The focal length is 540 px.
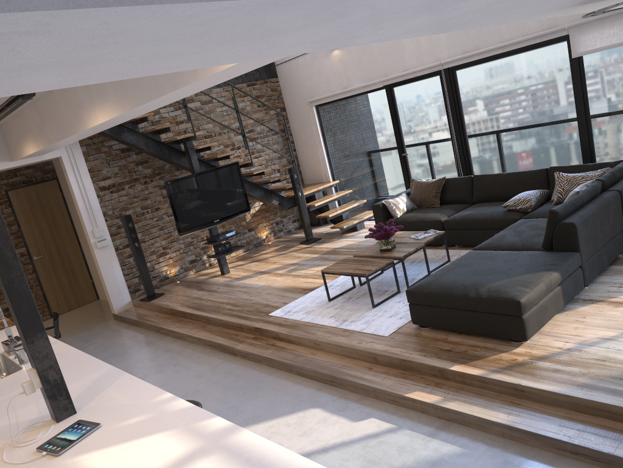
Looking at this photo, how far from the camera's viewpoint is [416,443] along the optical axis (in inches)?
131

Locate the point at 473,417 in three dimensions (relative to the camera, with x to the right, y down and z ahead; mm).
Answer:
(987, 1071, 3298)

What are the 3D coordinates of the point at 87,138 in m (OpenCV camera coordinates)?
(-3.03, -1.40, 7.30)

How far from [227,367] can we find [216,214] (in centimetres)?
295

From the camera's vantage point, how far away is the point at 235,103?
25.3 feet

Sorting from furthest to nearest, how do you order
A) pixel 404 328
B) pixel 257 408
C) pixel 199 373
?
pixel 199 373 > pixel 404 328 > pixel 257 408

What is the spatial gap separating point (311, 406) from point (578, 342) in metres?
1.93

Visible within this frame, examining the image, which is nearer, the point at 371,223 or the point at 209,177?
the point at 209,177

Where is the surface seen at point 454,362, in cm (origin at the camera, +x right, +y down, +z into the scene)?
(100, 84, 376)

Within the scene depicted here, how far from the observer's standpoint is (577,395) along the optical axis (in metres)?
3.06

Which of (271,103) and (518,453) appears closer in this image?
(518,453)

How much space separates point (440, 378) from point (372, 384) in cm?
49

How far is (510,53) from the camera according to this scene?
6441 millimetres

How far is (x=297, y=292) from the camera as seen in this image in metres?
6.19

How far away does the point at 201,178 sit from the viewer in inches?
290

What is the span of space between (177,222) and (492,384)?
15.9 ft

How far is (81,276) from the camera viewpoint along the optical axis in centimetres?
896

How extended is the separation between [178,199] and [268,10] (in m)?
6.40

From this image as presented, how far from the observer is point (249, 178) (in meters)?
8.39

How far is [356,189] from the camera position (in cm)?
903

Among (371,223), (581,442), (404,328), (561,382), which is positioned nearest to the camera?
(581,442)

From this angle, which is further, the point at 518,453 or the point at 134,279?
the point at 134,279

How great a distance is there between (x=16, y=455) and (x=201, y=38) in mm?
2258
